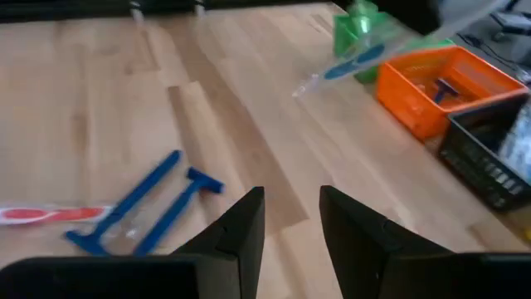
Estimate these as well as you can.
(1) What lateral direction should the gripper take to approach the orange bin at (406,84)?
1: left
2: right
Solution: 2
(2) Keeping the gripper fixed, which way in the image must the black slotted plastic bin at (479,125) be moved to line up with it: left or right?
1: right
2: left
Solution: 2
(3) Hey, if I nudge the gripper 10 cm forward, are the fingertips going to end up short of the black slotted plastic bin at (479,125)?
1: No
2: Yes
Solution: 2
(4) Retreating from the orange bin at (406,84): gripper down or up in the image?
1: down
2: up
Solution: 1
